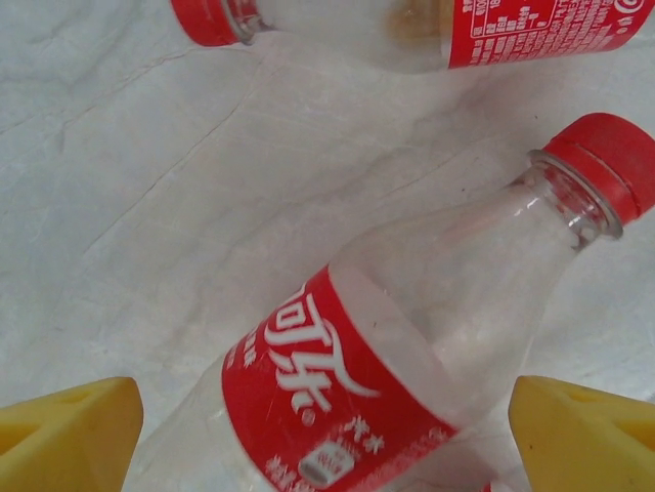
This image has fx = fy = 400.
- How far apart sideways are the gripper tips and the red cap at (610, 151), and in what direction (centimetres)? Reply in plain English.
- The horizontal offset in the image from the tool tip to the red cap at (610, 151) is 6.8 cm right.
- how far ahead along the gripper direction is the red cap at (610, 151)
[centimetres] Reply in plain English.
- The approach depth from the fingertips to the red cap at (610, 151) is about 2.7 cm.
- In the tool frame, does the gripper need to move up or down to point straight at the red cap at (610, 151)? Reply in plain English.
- To aim directly at the red cap at (610, 151), the end effector must shift, in its own frame, up.
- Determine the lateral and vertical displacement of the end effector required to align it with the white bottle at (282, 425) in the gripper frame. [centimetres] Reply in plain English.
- Relative to where the gripper currently aims, the white bottle at (282, 425) lies 1.0 cm left and 1.1 cm down.
